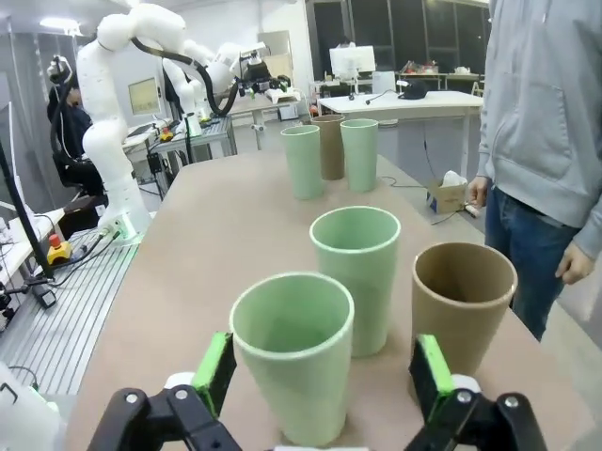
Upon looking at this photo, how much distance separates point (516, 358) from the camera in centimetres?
33.2

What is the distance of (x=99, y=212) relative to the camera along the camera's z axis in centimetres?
226.6

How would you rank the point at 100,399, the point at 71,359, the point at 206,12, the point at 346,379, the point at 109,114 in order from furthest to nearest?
the point at 206,12, the point at 109,114, the point at 71,359, the point at 100,399, the point at 346,379

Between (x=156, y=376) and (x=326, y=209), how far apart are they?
49.1 cm

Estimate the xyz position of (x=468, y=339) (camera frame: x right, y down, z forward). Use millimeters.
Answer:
(129, 79, 229)

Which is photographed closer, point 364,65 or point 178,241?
point 178,241

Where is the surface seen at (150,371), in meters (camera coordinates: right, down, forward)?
(-0.201, 0.180, 0.396)

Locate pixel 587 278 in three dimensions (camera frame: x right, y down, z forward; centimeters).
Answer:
(184.0, 26.5, 159.4)

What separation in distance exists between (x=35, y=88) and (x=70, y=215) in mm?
2958

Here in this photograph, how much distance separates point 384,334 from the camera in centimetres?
36.8

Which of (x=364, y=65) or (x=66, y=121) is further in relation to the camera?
(x=364, y=65)

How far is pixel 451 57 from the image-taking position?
5.56 m

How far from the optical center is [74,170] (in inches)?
98.53

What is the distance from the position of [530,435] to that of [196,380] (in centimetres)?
10.0

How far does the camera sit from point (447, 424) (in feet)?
0.25

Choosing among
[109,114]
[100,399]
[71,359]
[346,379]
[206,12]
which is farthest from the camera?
[206,12]

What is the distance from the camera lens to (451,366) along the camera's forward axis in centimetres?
25.4

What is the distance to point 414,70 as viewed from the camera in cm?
546.3

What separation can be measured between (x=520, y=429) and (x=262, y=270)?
20.41 inches

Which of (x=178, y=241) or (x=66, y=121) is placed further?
(x=66, y=121)

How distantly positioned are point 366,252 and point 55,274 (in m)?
1.07

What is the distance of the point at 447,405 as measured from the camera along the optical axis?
8.3 cm

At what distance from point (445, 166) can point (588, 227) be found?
319.2cm
